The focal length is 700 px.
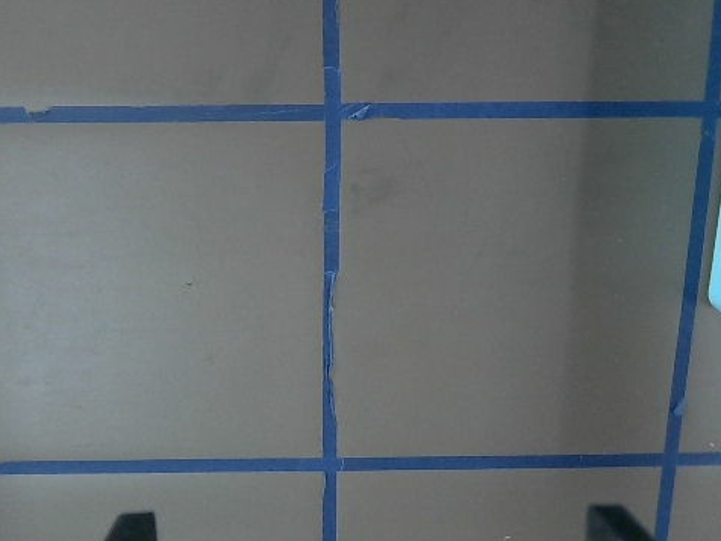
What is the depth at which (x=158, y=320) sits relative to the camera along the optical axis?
463mm

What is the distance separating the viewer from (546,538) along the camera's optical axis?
52.1cm

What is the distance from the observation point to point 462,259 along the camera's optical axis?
0.468 m

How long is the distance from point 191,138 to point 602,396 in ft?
1.071

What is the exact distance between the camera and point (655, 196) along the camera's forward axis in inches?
18.41

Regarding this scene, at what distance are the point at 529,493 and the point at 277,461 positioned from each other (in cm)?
18.1

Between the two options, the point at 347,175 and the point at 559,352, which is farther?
the point at 559,352

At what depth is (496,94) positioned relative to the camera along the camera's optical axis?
0.445 metres

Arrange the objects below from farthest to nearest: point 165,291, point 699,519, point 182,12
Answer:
point 699,519, point 165,291, point 182,12

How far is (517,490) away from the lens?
510 millimetres

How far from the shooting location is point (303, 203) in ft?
1.484

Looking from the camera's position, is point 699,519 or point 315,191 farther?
point 699,519

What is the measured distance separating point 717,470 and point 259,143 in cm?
39.5

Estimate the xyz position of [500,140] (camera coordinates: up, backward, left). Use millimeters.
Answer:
(82, -452, -88)

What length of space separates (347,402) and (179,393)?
0.115 metres

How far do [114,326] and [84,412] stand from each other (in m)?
0.067

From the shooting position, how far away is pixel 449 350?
482 mm

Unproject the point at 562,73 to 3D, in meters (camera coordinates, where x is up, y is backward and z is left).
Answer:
(0.122, -0.445, -0.125)

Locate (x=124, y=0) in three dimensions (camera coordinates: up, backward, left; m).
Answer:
(0.162, -0.416, 0.142)

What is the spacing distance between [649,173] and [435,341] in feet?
0.572

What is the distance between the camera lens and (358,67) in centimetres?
43.5

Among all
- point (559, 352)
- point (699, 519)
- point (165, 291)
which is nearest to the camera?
point (165, 291)

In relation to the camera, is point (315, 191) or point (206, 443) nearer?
point (315, 191)
